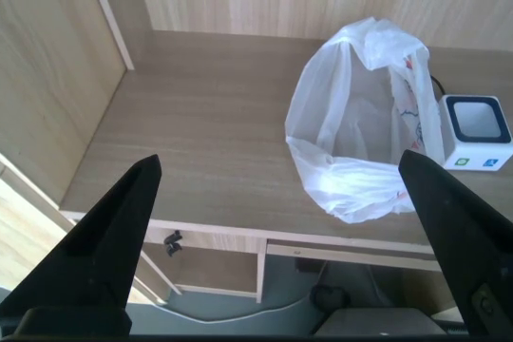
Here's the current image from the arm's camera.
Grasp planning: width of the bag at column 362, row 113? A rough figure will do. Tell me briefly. Close to 22 cm.
